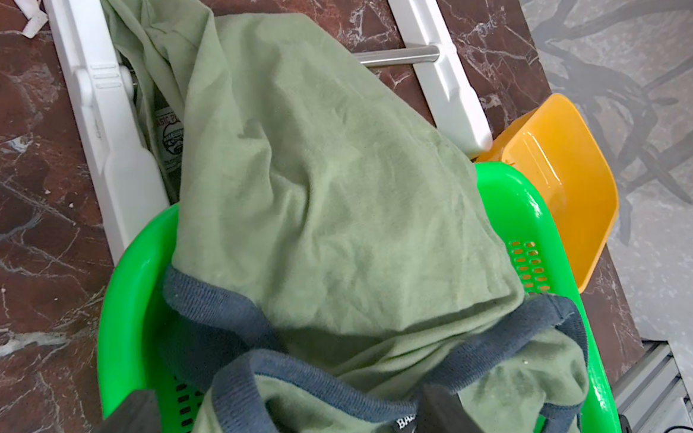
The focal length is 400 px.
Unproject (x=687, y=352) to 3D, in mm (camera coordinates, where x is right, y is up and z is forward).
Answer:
(503, -186, 705)

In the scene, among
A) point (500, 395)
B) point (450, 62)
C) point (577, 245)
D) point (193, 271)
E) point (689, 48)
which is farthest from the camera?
point (689, 48)

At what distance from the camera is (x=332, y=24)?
16.38 inches

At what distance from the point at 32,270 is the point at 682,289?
83.5 centimetres

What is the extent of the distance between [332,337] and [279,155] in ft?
0.317

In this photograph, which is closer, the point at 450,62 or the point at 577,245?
the point at 450,62

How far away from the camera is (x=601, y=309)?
62.2 cm

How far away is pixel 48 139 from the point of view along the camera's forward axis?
22.9cm

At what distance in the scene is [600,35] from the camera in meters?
0.705

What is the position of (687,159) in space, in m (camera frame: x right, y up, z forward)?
(0.488, 0.082, 0.660)

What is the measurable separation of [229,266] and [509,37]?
63.6cm

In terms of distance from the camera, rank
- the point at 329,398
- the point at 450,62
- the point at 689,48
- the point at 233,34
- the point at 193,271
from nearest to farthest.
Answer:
the point at 193,271 → the point at 329,398 → the point at 233,34 → the point at 450,62 → the point at 689,48

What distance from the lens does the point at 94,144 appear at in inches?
8.55

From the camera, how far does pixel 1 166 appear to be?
0.211 m

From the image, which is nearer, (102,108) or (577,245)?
(102,108)

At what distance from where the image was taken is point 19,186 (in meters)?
0.215

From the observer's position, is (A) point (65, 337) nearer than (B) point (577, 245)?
Yes

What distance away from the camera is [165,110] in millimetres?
229

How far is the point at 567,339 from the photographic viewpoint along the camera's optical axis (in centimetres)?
27.0

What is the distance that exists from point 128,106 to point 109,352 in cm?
13.9

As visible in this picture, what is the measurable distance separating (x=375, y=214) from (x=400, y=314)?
5.2 cm

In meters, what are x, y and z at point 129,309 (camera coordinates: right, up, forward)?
(-0.093, -0.037, 0.161)

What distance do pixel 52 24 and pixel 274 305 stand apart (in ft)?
0.738
